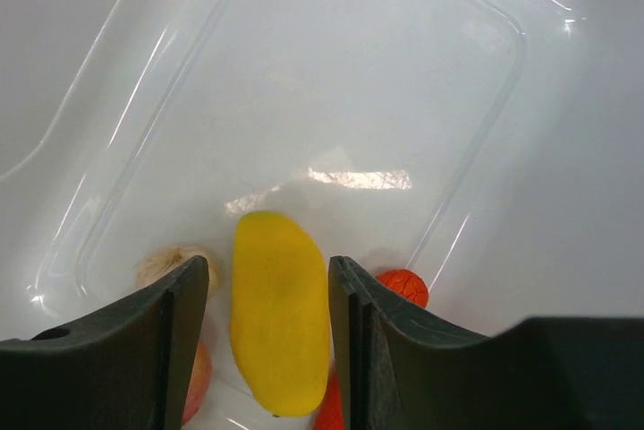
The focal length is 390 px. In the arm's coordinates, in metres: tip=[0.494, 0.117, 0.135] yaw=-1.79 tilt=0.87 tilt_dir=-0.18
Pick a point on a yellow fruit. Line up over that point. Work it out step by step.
Yellow fruit: at (281, 313)
Where the gripper would land: (276, 248)
Gap right in the image ≈ 0.003 m
Gap up in the image ≈ -0.035 m
Image right, in the arm's axes = (cos(yaw), sin(yaw)) = (cos(-1.79), sin(-1.79)) = (-0.217, -0.976)
Image up, in the arm's axes = (-sin(yaw), cos(yaw)) = (0.976, -0.217)
Move = gap right * image right + gap up * image up = 0.003 * (-0.217, -0.976) + (-0.035) * (0.976, -0.217) = (-0.035, 0.005) m
Target = tip + move = (0.494, 0.117) + (-0.035, 0.005) = (0.459, 0.122) m
Distance to move = sqrt((-0.035)^2 + 0.005^2) = 0.035 m
Lined up already (within 0.02 m)? 0.035 >= 0.02, so no
